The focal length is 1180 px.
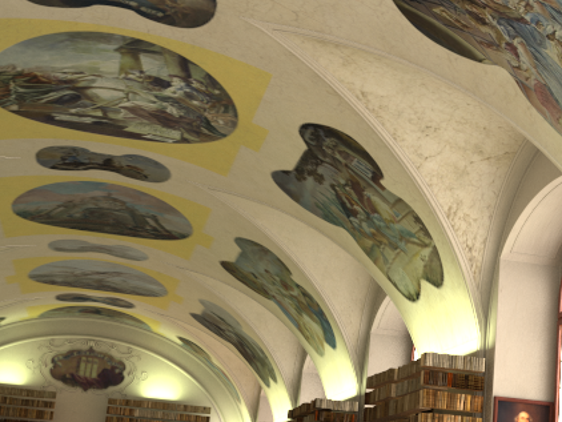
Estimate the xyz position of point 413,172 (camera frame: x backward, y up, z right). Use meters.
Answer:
(-15.92, 0.52, 1.80)

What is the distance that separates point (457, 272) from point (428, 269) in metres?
1.09

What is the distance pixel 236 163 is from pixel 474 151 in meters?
5.45

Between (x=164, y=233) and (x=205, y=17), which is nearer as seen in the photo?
(x=205, y=17)

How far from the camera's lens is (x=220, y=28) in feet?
49.1

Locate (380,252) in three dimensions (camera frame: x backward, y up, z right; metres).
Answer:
(-19.14, -0.67, 1.62)

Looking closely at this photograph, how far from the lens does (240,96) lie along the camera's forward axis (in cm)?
1701

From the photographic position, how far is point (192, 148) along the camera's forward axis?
20.0 meters

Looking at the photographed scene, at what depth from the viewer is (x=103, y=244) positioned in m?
29.0

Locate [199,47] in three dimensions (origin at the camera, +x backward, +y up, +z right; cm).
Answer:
(-1574, 216, -107)

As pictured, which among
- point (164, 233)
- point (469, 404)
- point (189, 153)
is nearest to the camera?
point (469, 404)

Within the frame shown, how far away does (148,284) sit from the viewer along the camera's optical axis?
108 feet

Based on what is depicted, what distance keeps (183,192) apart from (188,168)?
1.69m

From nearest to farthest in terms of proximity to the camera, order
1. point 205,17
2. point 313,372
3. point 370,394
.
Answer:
1. point 205,17
2. point 370,394
3. point 313,372

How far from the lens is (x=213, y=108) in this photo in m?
17.9

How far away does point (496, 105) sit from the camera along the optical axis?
12.9 m

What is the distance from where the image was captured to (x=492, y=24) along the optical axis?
38.3 ft

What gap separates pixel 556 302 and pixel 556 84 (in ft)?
17.9

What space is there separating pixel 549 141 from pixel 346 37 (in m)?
2.83

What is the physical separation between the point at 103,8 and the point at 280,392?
19.2m

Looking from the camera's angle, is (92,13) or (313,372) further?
(313,372)

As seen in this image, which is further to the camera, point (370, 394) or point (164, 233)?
point (164, 233)

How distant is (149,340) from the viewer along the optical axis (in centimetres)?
4096
